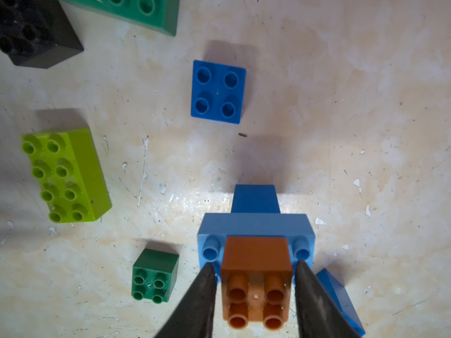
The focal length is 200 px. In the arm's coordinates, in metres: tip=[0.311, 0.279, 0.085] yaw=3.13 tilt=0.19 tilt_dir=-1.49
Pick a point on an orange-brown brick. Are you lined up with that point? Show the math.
Orange-brown brick: at (257, 256)
Going straight down, the gripper lands at: (255, 272)
Gap right in the picture ≈ 0.002 m
Gap up in the picture ≈ 0.011 m
Picture right, in the arm's axes = (cos(yaw), sin(yaw)) = (cos(3.13), sin(3.13)) = (-1.000, 0.012)
Picture up, in the arm's axes = (-sin(yaw), cos(yaw)) = (-0.012, -1.000)
Move = gap right * picture right + gap up * picture up = 0.002 * (-1.000, 0.012) + 0.011 * (-0.012, -1.000) = (-0.002, -0.011) m
Target = tip + move = (0.311, 0.279) + (-0.002, -0.011) = (0.309, 0.268) m
Distance to move = sqrt((-0.002)^2 + (-0.011)^2) = 0.011 m
Lined up (within 0.02 m)? 0.011 < 0.02, so yes
